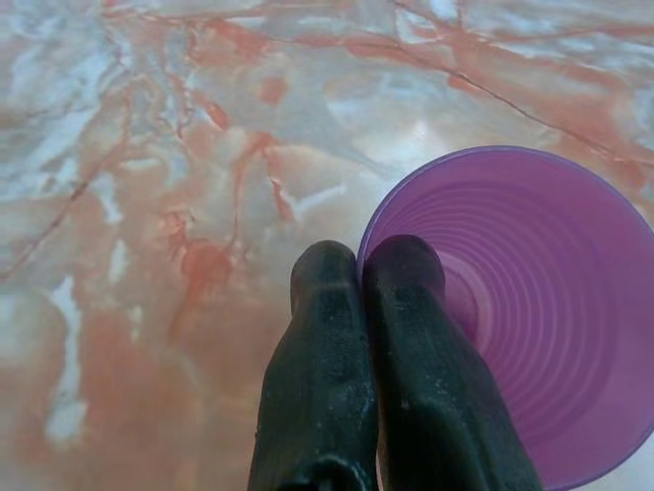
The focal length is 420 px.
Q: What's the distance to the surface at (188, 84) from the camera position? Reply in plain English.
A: Roughly 267 millimeters from the viewpoint.
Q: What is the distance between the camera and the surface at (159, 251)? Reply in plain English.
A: It's roughly 203 millimeters from the lens.
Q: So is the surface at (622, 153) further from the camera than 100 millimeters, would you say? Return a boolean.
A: True
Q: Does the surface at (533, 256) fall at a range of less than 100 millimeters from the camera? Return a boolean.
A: False
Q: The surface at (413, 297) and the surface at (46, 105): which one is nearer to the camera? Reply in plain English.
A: The surface at (413, 297), it seems.
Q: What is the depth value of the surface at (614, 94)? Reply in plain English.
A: 245 millimeters from the camera.
